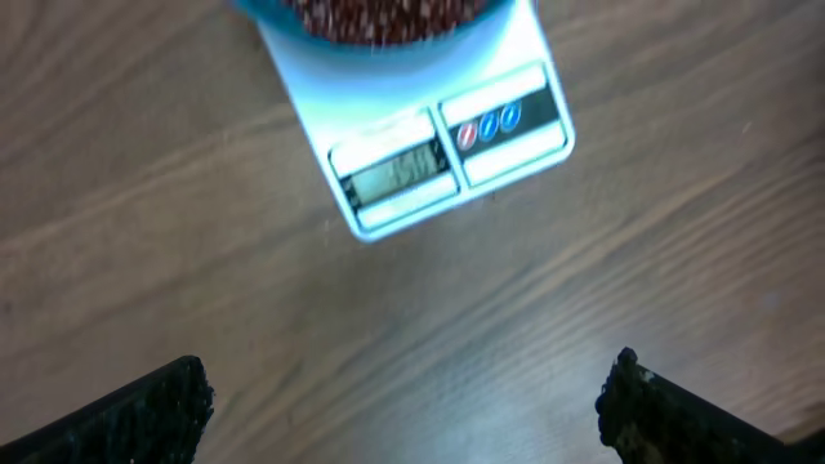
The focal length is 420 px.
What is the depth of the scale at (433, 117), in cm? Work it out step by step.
Physical size ≈ 15.4 cm
Edges: (309, 137), (543, 37)
Apparent size = √((543 - 309)² + (137 - 37)²) = 254 px
Depth = focal length × physical size / apparent size = 420 × 15.4 / 254 = 25.5 cm
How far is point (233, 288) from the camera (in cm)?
28.8
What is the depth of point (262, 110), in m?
0.274
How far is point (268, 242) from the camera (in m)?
0.284
